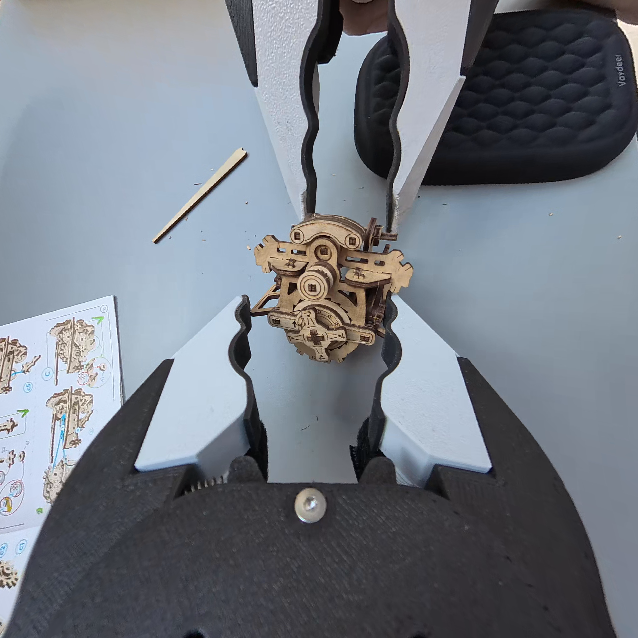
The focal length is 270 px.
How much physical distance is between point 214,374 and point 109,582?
48 millimetres

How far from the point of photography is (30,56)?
0.270m

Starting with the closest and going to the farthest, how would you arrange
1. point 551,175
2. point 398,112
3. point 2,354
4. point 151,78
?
point 398,112, point 551,175, point 2,354, point 151,78

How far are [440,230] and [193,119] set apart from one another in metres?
0.228

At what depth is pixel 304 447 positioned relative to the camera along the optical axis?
0.176m

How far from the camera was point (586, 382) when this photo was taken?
0.163 metres

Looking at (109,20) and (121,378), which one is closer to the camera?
(121,378)

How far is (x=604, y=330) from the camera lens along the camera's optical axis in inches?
6.56

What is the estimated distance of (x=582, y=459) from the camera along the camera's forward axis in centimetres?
15.6

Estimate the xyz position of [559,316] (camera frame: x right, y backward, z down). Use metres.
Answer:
(0.154, -0.171, -0.001)

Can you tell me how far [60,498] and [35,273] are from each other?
261mm

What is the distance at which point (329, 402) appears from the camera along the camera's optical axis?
7.04 inches

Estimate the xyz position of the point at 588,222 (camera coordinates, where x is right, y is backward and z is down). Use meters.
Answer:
(0.180, -0.179, -0.064)

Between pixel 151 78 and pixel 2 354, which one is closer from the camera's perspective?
pixel 2 354

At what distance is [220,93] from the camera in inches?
9.22

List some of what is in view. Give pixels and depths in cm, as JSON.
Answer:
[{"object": "table", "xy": [103, 138], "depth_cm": 24.1}]

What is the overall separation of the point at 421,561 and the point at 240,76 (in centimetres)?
32.8

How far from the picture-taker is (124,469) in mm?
60
